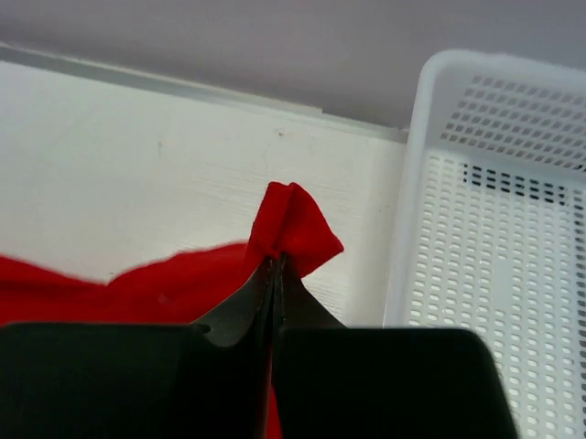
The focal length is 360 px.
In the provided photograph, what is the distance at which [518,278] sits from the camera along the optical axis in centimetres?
35.3

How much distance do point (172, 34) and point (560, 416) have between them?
519 mm

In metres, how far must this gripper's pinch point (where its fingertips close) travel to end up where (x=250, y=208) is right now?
0.227

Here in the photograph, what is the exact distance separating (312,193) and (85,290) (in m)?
0.233

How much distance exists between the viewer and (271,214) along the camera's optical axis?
0.141 meters

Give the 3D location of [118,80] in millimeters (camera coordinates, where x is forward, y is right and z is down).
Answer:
(425, -209, -173)

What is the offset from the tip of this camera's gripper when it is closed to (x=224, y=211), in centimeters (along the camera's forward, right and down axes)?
(21.9, -6.4, -3.0)

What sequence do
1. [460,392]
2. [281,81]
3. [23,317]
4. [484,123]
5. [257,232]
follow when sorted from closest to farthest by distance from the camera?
[460,392] → [257,232] → [23,317] → [484,123] → [281,81]

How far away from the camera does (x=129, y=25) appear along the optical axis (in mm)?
378

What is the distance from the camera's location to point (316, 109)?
0.434m

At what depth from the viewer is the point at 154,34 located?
38.2 cm

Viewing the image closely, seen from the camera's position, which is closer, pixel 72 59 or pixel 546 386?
pixel 546 386

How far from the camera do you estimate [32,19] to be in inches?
15.80

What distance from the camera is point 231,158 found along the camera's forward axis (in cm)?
39.1

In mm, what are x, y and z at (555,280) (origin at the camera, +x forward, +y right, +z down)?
(351, 260, 55)

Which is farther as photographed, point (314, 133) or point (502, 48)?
point (314, 133)

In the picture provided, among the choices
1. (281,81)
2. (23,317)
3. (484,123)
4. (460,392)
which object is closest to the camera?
(460,392)

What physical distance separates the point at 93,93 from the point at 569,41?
0.478 metres

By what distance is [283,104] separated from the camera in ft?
1.411

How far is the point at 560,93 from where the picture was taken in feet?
1.051

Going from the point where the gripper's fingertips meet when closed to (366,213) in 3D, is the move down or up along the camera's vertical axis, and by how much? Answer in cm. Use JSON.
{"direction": "up", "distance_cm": 2.8}

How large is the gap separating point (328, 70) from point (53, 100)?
317 mm

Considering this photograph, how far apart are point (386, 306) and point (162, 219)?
239 mm

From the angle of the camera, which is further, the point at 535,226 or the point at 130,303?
the point at 535,226

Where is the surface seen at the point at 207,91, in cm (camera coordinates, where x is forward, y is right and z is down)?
(42.5, -10.2, -15.9)

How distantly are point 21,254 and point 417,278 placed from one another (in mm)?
387

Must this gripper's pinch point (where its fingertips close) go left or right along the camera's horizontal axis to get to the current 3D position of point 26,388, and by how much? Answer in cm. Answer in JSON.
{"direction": "left", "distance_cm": 1.6}
